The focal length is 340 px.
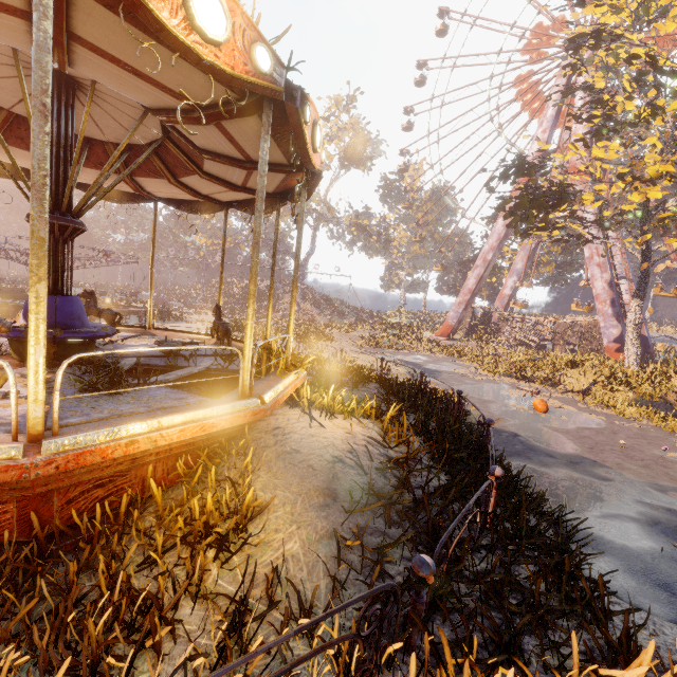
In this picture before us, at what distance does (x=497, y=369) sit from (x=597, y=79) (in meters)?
16.4

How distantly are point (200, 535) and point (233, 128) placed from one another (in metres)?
4.71

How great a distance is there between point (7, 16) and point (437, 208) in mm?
74493

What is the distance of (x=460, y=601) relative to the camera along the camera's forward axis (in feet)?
8.79

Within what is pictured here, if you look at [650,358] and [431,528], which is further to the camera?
[650,358]

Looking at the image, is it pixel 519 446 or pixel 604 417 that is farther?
pixel 604 417

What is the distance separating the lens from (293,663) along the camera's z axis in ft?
5.74

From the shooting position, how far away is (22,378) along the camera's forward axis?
4.28 meters

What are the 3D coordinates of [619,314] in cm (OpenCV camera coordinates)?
(2053, -174, 2475)

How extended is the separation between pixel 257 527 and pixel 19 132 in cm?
776

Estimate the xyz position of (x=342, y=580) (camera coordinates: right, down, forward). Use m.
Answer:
(0.03, 2.02, 2.83)

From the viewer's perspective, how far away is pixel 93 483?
302 cm

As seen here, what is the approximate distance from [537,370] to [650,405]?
4.99m

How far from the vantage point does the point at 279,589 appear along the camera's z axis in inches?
108

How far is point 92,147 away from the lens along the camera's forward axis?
651 centimetres

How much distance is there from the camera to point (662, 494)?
6809mm

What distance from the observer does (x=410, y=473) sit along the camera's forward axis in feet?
13.4

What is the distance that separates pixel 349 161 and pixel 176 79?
58.2 metres

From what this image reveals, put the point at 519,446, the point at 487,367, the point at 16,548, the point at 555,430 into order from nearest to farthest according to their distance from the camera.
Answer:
the point at 16,548
the point at 519,446
the point at 555,430
the point at 487,367

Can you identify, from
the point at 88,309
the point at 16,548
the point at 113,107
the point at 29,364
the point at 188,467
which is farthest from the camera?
the point at 88,309

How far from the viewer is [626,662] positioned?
2.41 metres

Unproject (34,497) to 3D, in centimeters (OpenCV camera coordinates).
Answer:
(-247, 129, 275)

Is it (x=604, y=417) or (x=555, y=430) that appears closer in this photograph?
(x=555, y=430)
